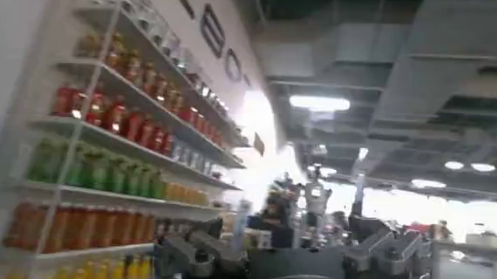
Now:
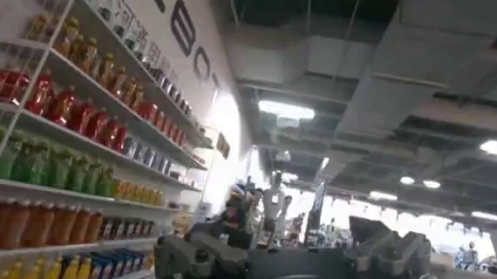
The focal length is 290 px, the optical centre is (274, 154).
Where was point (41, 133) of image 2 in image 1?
[99, 143]
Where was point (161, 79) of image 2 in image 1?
[198, 83]
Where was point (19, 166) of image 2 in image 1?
[83, 174]
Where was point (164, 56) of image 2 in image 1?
[197, 61]
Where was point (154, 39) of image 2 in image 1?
[187, 46]
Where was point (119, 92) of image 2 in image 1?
[161, 99]
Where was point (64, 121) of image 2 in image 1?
[117, 130]
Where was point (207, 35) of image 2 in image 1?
[236, 36]
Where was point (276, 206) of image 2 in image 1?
[317, 200]
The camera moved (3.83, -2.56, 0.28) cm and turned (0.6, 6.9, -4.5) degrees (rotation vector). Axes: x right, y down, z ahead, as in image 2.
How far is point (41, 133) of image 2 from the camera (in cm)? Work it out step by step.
Same point in image 1: (99, 143)
Lens distortion: small
Corrected for the turn = (99, 143) rotated by (-0.6, -6.9, 4.5) degrees = (49, 129)
Shift in x = 49 − 41 = 8 px, too small to triangulate
Depth ≈ 145.8 cm
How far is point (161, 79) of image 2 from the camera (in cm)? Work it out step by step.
Same point in image 1: (198, 83)
Lens distortion: small
Corrected for the turn = (198, 83) rotated by (-0.6, -6.9, 4.5) degrees = (166, 76)
Shift in x = 166 − 161 = 5 px, too small to triangulate
Depth ≈ 230.1 cm
